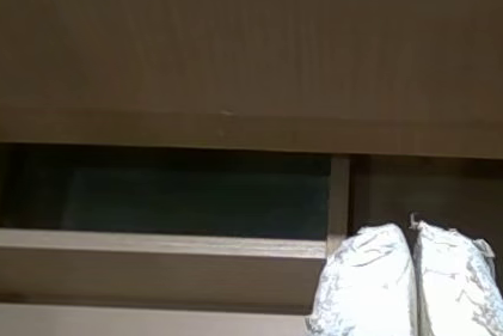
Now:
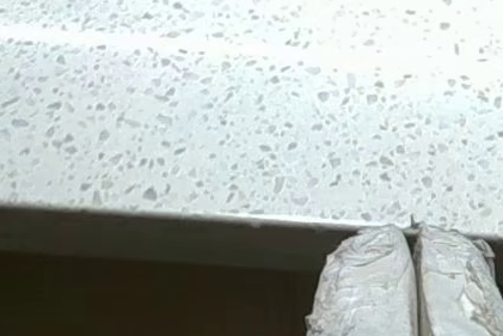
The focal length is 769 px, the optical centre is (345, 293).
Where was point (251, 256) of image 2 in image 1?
out of view
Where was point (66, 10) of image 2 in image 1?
out of view
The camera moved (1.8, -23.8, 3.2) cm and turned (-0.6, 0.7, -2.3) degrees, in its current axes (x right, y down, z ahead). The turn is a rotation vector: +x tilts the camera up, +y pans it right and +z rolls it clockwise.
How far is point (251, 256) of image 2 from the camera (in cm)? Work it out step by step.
Same point in image 1: out of view, so can't triangulate
Depth ≈ 28.2 cm
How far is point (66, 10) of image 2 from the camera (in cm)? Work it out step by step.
Same point in image 1: out of view, so can't triangulate
Depth ≈ 28.8 cm
